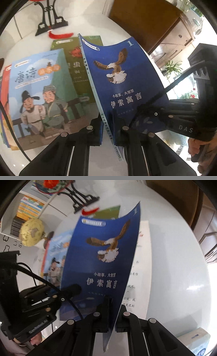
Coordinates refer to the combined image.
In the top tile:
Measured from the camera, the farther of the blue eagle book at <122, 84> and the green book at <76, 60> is the green book.
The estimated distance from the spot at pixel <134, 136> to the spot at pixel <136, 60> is 15 centimeters.
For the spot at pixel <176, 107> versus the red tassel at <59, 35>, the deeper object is the red tassel at <59, 35>.
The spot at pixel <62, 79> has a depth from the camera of 16 centimeters.
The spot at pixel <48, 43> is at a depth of 20 centimeters.
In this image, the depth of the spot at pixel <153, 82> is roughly 14 centimeters.
